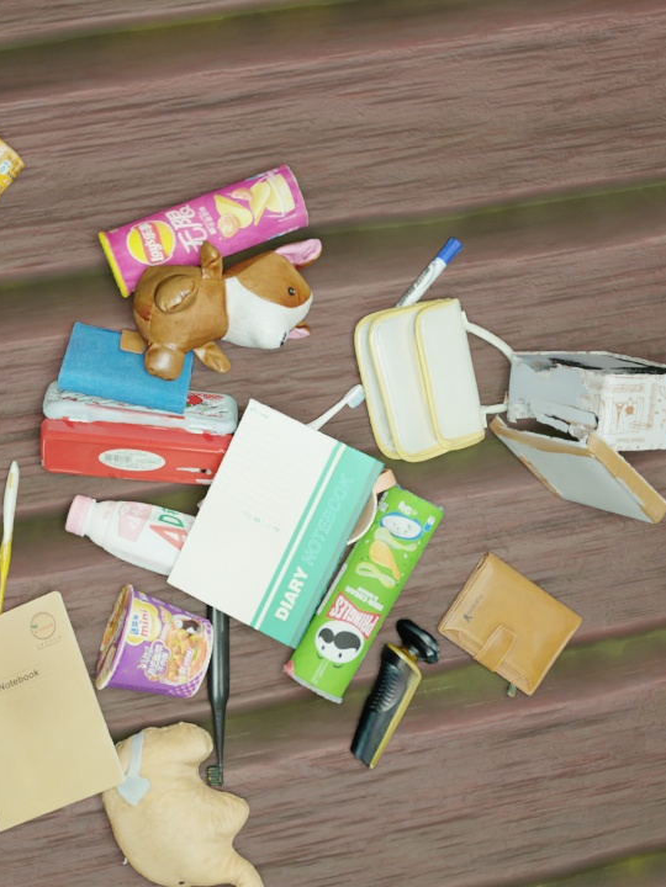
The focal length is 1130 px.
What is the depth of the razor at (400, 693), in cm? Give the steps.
Opposite edges: (424, 628), (355, 758)
Real size across the line of sight ≈ 16.0 cm
Size in pixels = sqrt((424 - 355)^2 + (758 - 628)^2) = 147 px
Depth = focal length * real size / size in pixels = 1130 * 16.0 / 147 = 123.0 cm
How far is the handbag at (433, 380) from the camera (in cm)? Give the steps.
Opposite edges: (432, 299), (432, 458)
Real size across the line of sight ≈ 17.1 cm
Size in pixels = 458 - 299 = 159 px
Depth = focal length * real size / size in pixels = 1130 * 17.1 / 159 = 121.5 cm
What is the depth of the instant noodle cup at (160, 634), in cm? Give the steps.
Opposite edges: (103, 634), (209, 658)
Real size across the line of sight ≈ 11.3 cm
Size in pixels = sqrt((209 - 103)^2 + (658 - 634)^2) = 109 px
Depth = focal length * real size / size in pixels = 1130 * 11.3 / 109 = 117.1 cm
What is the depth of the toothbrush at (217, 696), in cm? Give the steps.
Opposite edges: (218, 610), (217, 788)
Real size across the line of sight ≈ 19.2 cm
Size in pixels = sqrt((218 - 217)^2 + (788 - 610)^2) = 178 px
Depth = focal length * real size / size in pixels = 1130 * 19.2 / 178 = 121.9 cm
